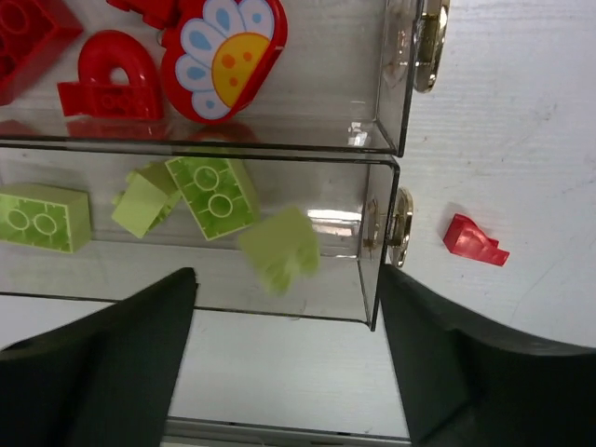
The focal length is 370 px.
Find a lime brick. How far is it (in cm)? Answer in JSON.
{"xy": [42, 216], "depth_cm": 20.7}
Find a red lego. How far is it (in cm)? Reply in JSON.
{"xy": [464, 239], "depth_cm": 20.3}
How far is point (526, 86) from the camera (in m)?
0.183
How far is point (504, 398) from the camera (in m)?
0.058
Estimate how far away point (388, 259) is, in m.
0.184
